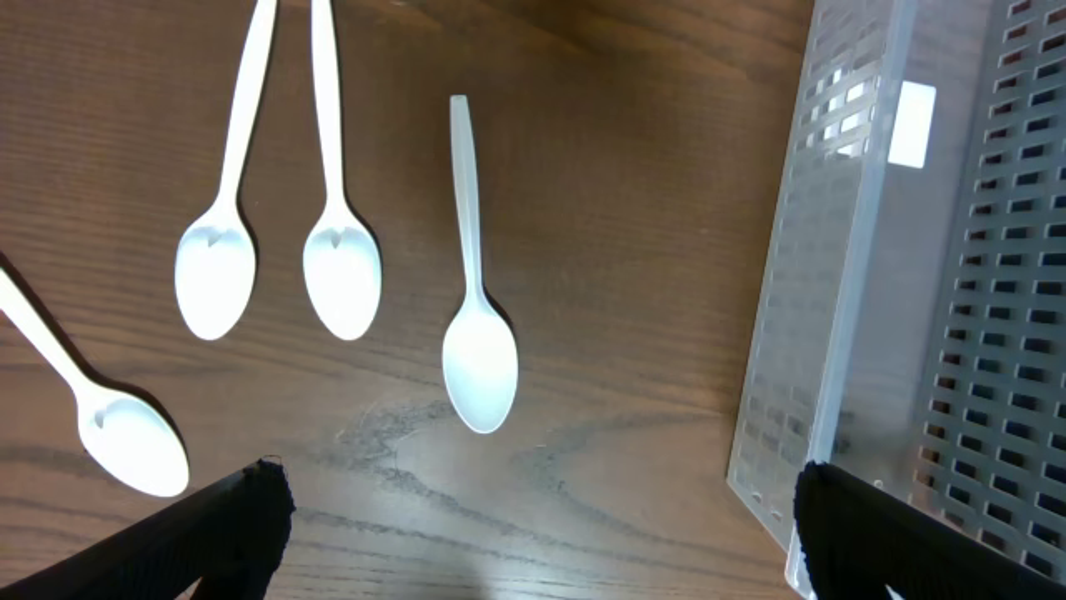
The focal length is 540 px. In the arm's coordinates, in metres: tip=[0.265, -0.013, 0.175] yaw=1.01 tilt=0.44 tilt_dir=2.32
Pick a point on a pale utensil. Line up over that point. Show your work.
Pale utensil: pixel (478, 359)
Where the gripper would land: (494, 354)
Offset right in the picture ≈ -0.008 m
Offset up in the picture ≈ -0.003 m
Picture right, in the arm's axes = (cos(yaw), sin(yaw)) = (cos(1.01), sin(1.01)) = (0.532, 0.847)
Picture up, in the arm's axes = (-sin(yaw), cos(yaw)) = (-0.847, 0.532)
Move = offset right × picture right + offset up × picture up = -0.008 × (0.532, 0.847) + (-0.003) × (-0.847, 0.532) = (-0.002, -0.008) m
New position = tip + move = (0.265, -0.013) + (-0.002, -0.008) = (0.263, -0.021) m
Distance to move = √((-0.002)² + (-0.008)²) = 0.008 m
Lined up before the move (within 0.02 m)? 0.008 < 0.02, so yes
